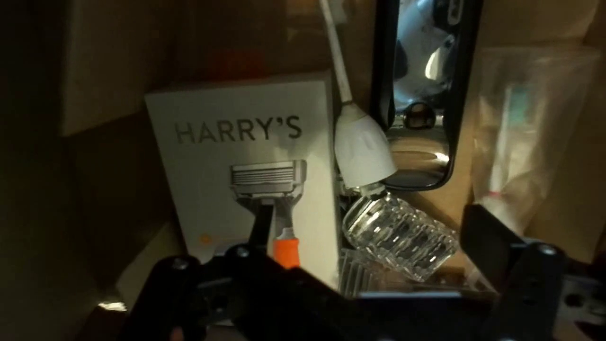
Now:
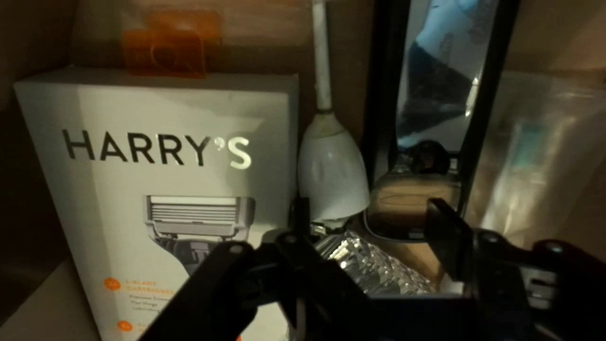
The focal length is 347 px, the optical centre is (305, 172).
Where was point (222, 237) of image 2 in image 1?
[284, 193]
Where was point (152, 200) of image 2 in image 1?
[234, 168]
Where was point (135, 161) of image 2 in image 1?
[222, 140]
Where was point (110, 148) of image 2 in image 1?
[205, 133]
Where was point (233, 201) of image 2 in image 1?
[290, 164]
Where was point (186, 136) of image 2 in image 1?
[256, 119]
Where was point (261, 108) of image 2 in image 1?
[306, 93]
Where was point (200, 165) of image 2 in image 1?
[267, 138]
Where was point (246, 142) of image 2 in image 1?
[297, 118]
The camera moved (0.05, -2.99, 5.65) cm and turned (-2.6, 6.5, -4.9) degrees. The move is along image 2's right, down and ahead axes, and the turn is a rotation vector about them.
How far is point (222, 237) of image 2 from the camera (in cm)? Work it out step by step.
Match in image 1: (284, 193)
Lens distortion: small
With the camera's turn undone = (284, 193) rotated by (2.6, -6.5, 4.9) degrees = (243, 174)
Parallax in y = 174 − 237 = -63 px
Pixels from centre = 174 − 172 = 2 px
Depth = (focal length × move down − pixels from centre × move ahead) / parallax = (347 × (-2.99) − 2 × 5.65) / (-63) = (-1037.53 − 11.3) / (-63) = -1048.83 / (-63) = 16.6 cm
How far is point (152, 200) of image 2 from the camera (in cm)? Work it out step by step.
Match in image 1: (234, 168)
Lens distortion: small
With the camera's turn undone = (234, 168) rotated by (2.6, -6.5, 4.9) degrees = (193, 144)
Parallax in y = 144 − 200 = -56 px
Pixels from centre = 144 − 172 = -28 px
Depth = (focal length × move down − pixels from centre × move ahead) / parallax = (347 × (-2.99) − (-28) × 5.65) / (-56) = (-1037.53 − (-158.2)) / (-56) = -879.33 / (-56) = 15.7 cm
